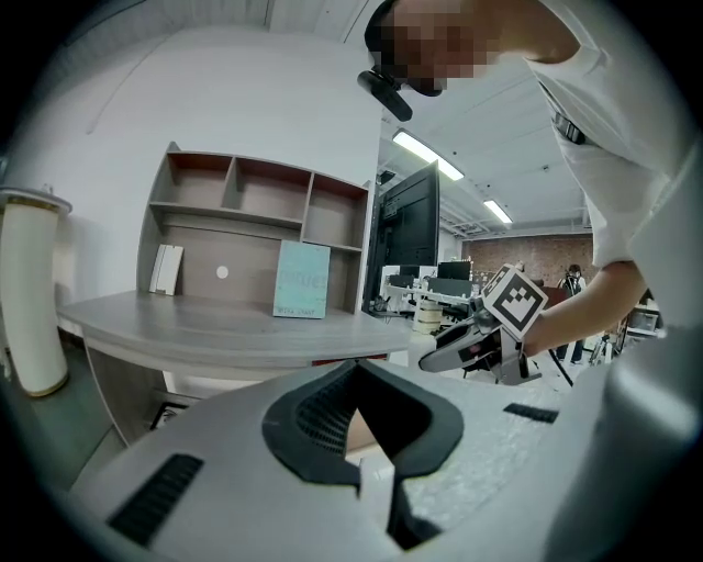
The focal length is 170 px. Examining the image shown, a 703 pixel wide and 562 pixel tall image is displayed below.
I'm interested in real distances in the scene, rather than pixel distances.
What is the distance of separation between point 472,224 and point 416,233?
4.253 m

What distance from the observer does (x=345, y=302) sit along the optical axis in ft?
2.569

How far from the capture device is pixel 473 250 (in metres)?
4.630

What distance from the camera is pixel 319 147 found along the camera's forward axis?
2.269 feet

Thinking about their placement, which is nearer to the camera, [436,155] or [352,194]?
[352,194]

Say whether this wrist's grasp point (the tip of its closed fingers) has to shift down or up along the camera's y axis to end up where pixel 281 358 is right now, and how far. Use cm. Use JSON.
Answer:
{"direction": "down", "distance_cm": 9.3}

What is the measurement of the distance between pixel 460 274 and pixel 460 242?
3252 millimetres

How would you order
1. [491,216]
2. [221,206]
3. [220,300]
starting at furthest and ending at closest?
1. [491,216]
2. [220,300]
3. [221,206]

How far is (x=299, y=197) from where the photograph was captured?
0.684 metres

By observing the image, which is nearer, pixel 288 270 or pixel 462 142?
pixel 288 270

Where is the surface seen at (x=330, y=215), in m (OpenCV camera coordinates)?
(-0.109, -0.298, 0.748)

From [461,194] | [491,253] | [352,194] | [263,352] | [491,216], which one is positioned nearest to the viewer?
[263,352]

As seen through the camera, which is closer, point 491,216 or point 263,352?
point 263,352

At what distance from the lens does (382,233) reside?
135.4 centimetres

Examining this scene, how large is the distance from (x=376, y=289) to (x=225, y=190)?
3.631m

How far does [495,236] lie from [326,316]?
5.672 metres

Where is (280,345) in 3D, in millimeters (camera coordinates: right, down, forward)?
(-153, 140, 319)

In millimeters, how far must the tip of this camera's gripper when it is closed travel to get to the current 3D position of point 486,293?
200

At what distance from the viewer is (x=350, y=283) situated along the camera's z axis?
2.476ft

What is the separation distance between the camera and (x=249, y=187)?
1.942ft

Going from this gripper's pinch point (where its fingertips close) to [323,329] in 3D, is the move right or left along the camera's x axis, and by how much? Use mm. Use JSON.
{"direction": "left", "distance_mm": 93}

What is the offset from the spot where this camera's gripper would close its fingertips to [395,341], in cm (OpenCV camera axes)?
(10.6, 11.6, 31.3)

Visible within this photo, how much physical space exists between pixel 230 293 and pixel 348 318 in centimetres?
50.1

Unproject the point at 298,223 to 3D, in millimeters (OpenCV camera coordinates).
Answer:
(-205, -207, 583)

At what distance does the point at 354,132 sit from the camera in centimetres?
76.1

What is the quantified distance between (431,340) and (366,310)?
1.072 meters

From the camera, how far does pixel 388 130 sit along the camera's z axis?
5.612 ft
